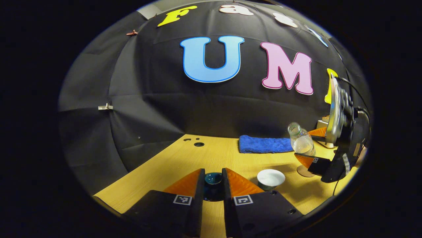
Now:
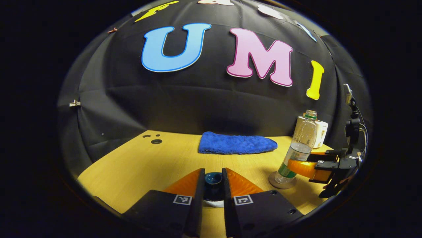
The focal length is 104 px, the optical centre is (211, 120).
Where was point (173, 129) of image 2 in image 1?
[213, 132]
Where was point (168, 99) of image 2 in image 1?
[211, 107]
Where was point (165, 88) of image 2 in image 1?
[209, 97]
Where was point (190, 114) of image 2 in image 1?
[230, 120]
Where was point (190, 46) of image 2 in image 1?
[229, 59]
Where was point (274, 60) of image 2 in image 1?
[298, 72]
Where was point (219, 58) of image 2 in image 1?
[254, 70]
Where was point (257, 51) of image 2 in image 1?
[284, 64]
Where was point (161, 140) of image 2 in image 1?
[203, 143]
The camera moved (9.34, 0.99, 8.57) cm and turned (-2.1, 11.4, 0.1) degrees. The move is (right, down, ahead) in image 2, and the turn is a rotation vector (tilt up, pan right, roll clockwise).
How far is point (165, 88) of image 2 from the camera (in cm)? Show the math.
Match in image 1: (209, 97)
Lens distortion: too large to triangulate
Depth ≈ 43.0 cm
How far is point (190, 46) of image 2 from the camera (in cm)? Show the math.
Match in image 1: (229, 59)
Lens distortion: too large to triangulate
Depth ≈ 34.0 cm
